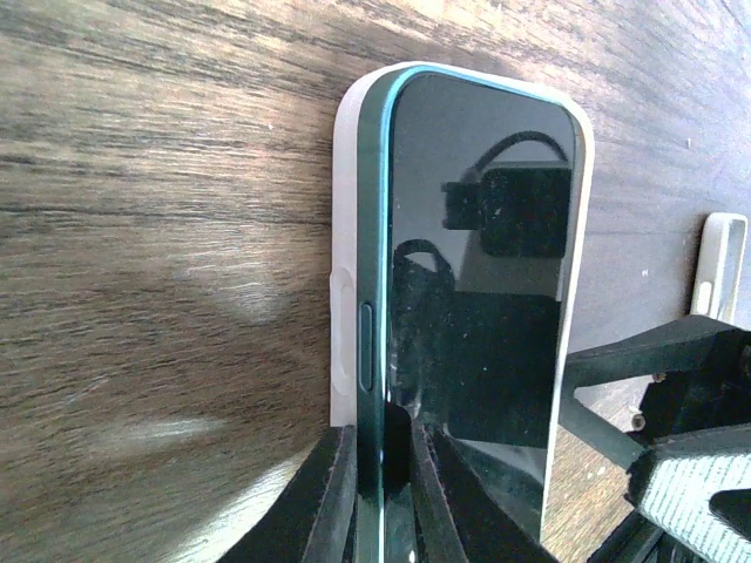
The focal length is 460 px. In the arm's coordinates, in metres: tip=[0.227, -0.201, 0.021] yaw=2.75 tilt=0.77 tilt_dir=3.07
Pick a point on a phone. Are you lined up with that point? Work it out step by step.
Phone: pixel (462, 167)
Spot straight below the gripper: (383, 453)
Offset right in the picture: about 0.018 m
Offset up in the picture: about 0.058 m
Picture right, in the arm's axes = (cos(yaw), sin(yaw)) = (cos(2.75), sin(2.75)) = (-0.924, 0.382)
Picture up, in the arm's axes = (-sin(yaw), cos(yaw)) = (-0.382, -0.924)
Move = offset right * picture right + offset up * picture up = 0.018 * (-0.924, 0.382) + 0.058 * (-0.382, -0.924) = (-0.039, -0.047) m
Goal = tip + move = (0.227, -0.201) + (-0.039, -0.047) = (0.188, -0.248) m
Length of the move = sqrt((-0.039)^2 + (-0.047)^2) = 0.061 m
Lined up (within 0.02 m)? 0.061 >= 0.02, so no
